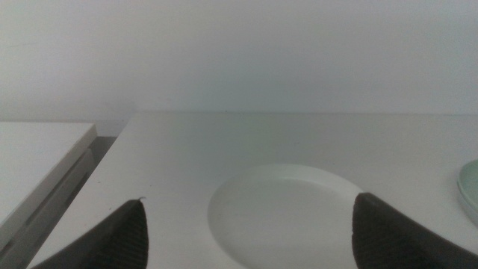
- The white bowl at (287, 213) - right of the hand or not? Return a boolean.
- True
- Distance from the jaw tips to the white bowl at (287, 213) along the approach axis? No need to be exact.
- 22 cm.
